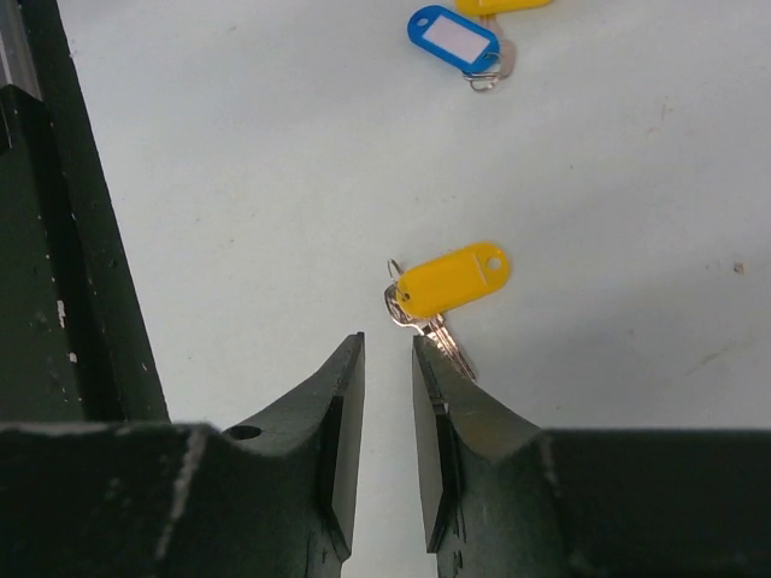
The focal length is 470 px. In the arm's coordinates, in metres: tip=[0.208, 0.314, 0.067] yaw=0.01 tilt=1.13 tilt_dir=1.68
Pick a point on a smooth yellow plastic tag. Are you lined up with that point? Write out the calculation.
Smooth yellow plastic tag: pixel (470, 273)
Spot straight below the gripper: (414, 359)
Offset right in the picture: about 0.025 m
Offset up in the picture: about 0.035 m
Picture right, in the arm's axes = (cos(yaw), sin(yaw)) = (cos(0.01), sin(0.01)) = (1.000, 0.010)
Picture up, in the arm's axes = (-sin(yaw), cos(yaw)) = (-0.010, 1.000)
Move = offset right * picture right + offset up * picture up = 0.025 * (1.000, 0.010) + 0.035 * (-0.010, 1.000) = (0.025, 0.035) m
Goal = tip + move = (0.208, 0.314) + (0.025, 0.035) = (0.233, 0.349) m
Length of the move = sqrt(0.025^2 + 0.035^2) = 0.043 m
Lined up (within 0.02 m)? 0.043 >= 0.02, so no
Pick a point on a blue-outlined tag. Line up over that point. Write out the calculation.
Blue-outlined tag: pixel (440, 30)
Spot straight below the gripper: (414, 359)
Offset right in the picture: about 0.017 m
Offset up in the picture: about 0.151 m
Picture right, in the arm's axes = (cos(yaw), sin(yaw)) = (cos(0.01), sin(0.01)) = (1.000, 0.010)
Picture up, in the arm's axes = (-sin(yaw), cos(yaw)) = (-0.010, 1.000)
Move = offset right * picture right + offset up * picture up = 0.017 * (1.000, 0.010) + 0.151 * (-0.010, 1.000) = (0.015, 0.151) m
Goal = tip + move = (0.208, 0.314) + (0.015, 0.151) = (0.223, 0.465) m
Length of the move = sqrt(0.015^2 + 0.151^2) = 0.152 m
Lined up already (within 0.02 m)? 0.152 >= 0.02, so no
